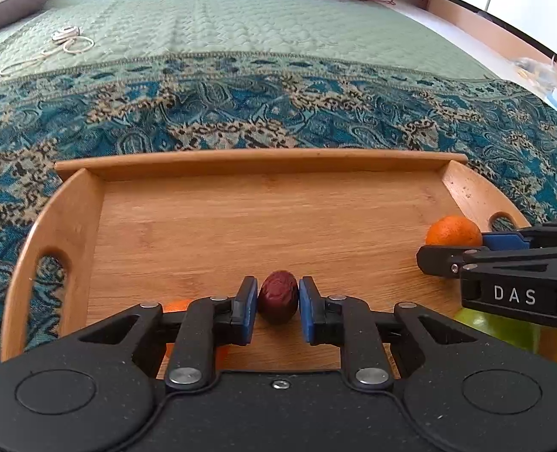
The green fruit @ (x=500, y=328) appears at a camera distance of 12.9 cm.
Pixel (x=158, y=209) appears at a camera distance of 21.0 cm.
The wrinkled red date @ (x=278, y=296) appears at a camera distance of 14.9 cm.
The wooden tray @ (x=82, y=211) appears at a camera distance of 18.5 cm.
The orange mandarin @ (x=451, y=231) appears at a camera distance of 18.7 cm.
